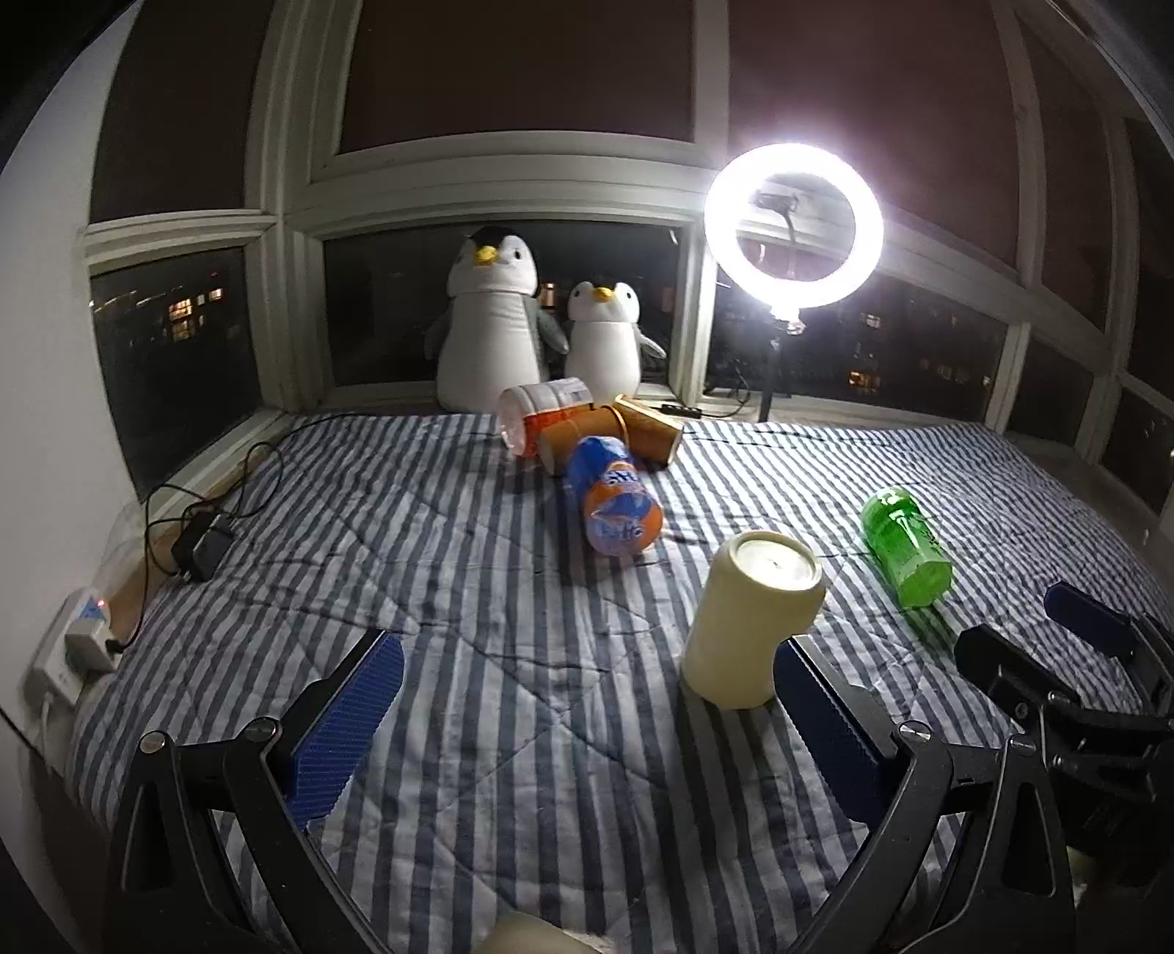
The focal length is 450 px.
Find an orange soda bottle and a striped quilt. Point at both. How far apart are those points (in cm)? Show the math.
Orange soda bottle: at (615, 500), depth: about 36.3 cm
Striped quilt: at (478, 588), depth: about 34.5 cm
Offset in the image plane: about 12.9 cm
Depth offset = 36.3 - 34.5 = 1.8 cm
Distance = sqrt(offset in the image plane^2 + depth offset^2) = sqrt(12.9^2 + 1.8^2) = 13.0 cm
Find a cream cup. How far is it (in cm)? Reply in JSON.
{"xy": [753, 621], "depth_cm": 22.6}
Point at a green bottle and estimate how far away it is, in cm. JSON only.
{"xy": [903, 547], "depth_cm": 33.6}
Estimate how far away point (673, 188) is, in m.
0.566
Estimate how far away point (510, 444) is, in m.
0.546
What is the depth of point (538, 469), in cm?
51.8
